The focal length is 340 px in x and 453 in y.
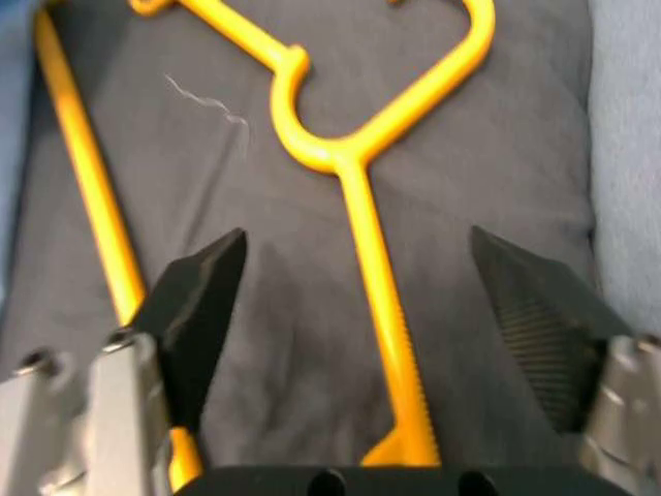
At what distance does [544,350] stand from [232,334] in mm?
107

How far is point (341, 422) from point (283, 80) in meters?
0.123

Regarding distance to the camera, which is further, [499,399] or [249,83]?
[249,83]

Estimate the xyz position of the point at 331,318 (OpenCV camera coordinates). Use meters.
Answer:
(0.002, 0.021, 0.137)

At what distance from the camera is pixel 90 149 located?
0.162m

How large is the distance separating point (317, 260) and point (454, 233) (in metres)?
0.061

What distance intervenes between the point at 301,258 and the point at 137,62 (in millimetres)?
127

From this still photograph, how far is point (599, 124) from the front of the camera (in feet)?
0.476

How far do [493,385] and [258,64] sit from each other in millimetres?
161

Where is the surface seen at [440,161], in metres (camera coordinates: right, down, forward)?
(0.053, -0.031, 0.158)

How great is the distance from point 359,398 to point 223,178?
95mm

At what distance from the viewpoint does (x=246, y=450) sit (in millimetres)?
125

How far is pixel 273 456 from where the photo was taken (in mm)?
124

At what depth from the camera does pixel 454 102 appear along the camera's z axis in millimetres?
167

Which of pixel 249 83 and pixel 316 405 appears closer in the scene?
pixel 316 405

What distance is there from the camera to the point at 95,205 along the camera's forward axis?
0.151 m

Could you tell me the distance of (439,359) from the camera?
0.436ft

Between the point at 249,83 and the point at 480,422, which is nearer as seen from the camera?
the point at 480,422

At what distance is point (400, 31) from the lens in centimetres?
17.9

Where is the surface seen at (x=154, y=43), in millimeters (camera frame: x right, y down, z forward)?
(-96, -85, 184)

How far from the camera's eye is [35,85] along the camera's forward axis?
0.594 feet
